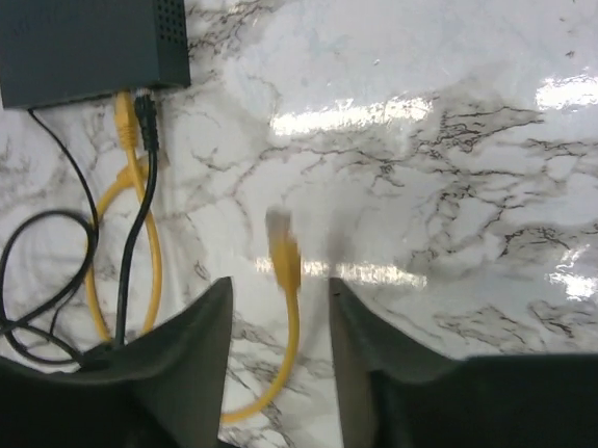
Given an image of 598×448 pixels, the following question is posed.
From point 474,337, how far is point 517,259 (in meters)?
0.042

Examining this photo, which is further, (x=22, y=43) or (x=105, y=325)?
(x=105, y=325)

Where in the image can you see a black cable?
(147, 116)

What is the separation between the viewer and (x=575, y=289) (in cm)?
16.7

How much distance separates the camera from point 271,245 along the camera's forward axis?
23.5 centimetres

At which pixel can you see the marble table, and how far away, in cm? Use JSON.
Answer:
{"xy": [430, 189], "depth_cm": 18.9}

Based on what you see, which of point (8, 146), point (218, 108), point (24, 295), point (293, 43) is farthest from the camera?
point (24, 295)

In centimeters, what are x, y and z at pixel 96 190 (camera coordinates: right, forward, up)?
(-15.0, 30.0, 2.5)

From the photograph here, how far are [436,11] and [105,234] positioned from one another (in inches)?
10.22

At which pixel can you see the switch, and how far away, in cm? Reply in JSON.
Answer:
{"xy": [81, 33], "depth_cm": 24.4}

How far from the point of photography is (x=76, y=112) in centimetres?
29.6

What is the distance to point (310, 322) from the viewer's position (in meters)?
0.231

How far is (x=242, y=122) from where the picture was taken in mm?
231

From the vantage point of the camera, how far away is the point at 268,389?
0.829 ft

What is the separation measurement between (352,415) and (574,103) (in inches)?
5.92

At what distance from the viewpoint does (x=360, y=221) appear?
207 millimetres

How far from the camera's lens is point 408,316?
8.00 inches

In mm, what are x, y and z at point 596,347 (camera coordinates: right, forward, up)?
(124, 167, -51)

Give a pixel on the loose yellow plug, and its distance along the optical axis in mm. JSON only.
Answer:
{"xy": [277, 231], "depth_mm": 231}

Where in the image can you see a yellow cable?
(123,111)

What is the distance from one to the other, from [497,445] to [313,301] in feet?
0.657

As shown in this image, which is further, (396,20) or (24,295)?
(24,295)
